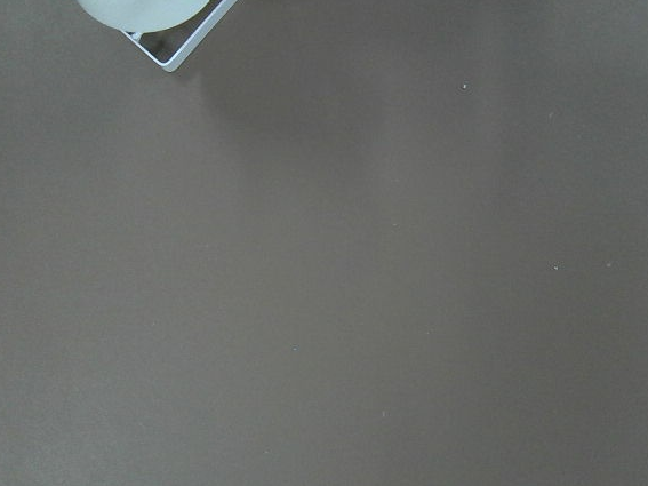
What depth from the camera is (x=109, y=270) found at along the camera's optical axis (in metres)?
0.34

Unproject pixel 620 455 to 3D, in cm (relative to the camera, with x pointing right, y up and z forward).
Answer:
(20.6, -14.8, 36.1)

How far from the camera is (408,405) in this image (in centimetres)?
35.5

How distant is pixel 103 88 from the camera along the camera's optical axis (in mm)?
339

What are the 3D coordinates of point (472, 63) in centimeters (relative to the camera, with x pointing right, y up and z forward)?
(9.6, 11.6, 34.3)

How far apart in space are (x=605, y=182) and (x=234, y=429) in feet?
0.97

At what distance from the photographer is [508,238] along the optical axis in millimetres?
350

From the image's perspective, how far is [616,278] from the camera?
0.35 m

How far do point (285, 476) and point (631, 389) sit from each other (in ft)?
0.80

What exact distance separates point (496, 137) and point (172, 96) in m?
0.21

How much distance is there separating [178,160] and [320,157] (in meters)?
0.09

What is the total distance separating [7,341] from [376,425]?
0.25m

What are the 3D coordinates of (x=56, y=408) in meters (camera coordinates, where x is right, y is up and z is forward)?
(-0.175, -0.109, 0.350)

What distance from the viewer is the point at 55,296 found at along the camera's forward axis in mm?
345

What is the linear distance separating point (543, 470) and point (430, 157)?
22.9 centimetres

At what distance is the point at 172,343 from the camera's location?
0.35 m

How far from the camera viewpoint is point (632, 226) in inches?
13.85

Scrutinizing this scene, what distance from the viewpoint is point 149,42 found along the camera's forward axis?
335mm
